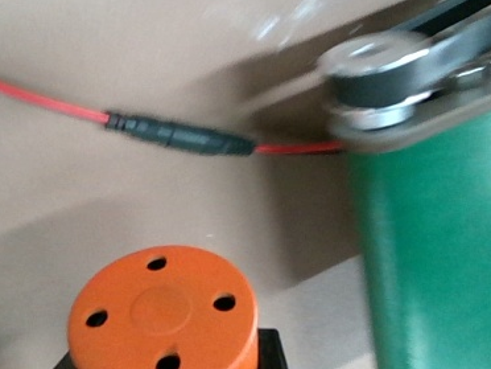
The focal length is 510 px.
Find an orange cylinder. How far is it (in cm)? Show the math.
Position in the image: (163, 335)
Edges: (73, 360), (256, 360)
Span in pixels = 256 - 73 = 183 px
Actual span: about 4.3 cm
Depth = focal length * actual span / span in pixels = 510 * 4.3 / 183 = 12.0 cm
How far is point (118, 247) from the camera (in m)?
0.210
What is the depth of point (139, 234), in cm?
21.1
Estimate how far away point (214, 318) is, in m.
0.125
